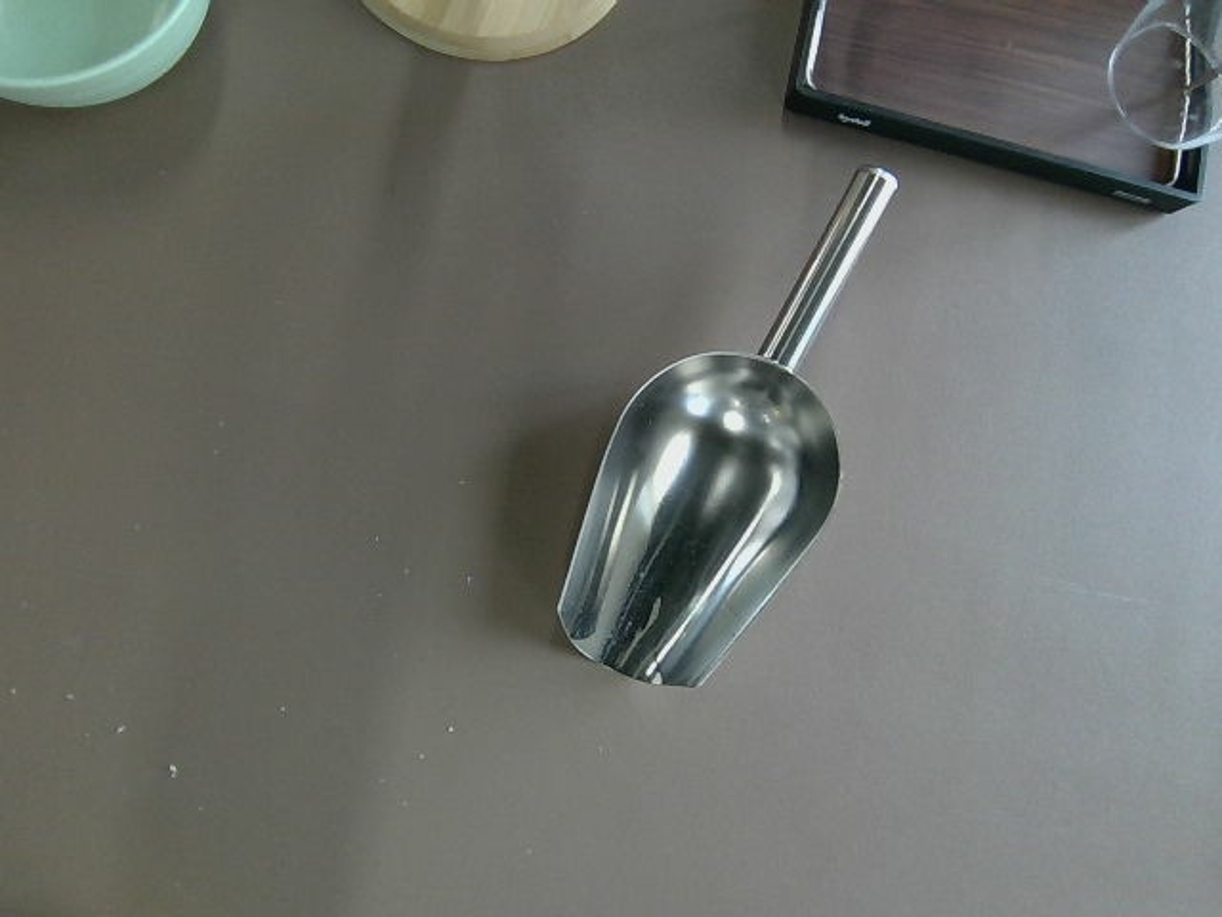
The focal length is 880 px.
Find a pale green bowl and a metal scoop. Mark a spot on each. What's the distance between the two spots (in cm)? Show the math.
Pale green bowl: at (69, 52), depth ≈ 37.9 cm
Metal scoop: at (718, 476), depth ≈ 38.4 cm
Gap in the image plane ≈ 33.5 cm
Depth gap = 38.4 - 37.9 = 0.5 cm
Straight-line distance = √(gap in the image plane² + depth gap²) = √(33.5² + 0.5²) = 33.5 cm
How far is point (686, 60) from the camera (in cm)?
42.6
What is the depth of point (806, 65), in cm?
42.4
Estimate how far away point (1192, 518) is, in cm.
43.1
